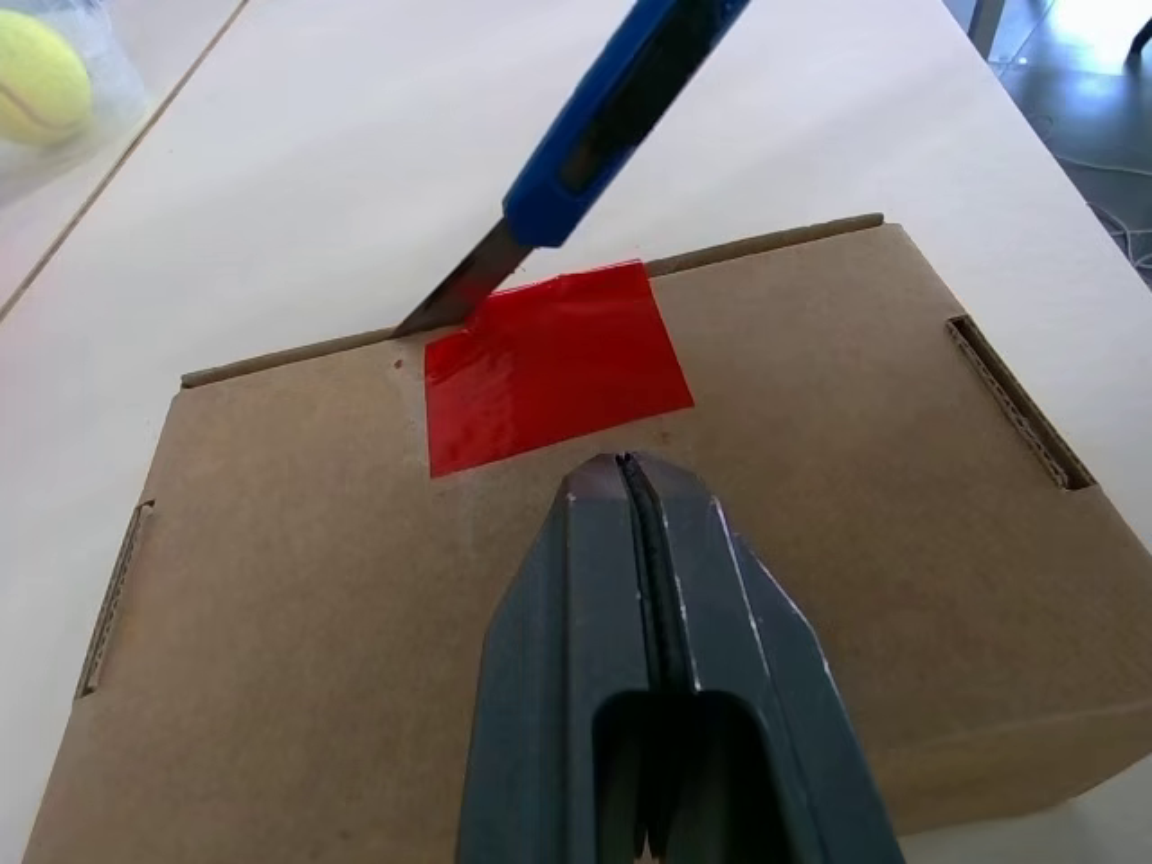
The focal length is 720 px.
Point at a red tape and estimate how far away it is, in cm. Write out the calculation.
Position in the image: (557, 359)
Opposite edges: (425, 397), (667, 329)
Size in pixels = sqrt((667 - 425)^2 + (397 - 329)^2) = 251 px
True size: about 4.4 cm
Depth = focal length * true size / size in pixels = 720 * 4.4 / 251 = 12.6 cm
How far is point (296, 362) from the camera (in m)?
0.14
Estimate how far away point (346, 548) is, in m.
0.11
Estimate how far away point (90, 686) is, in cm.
10.4
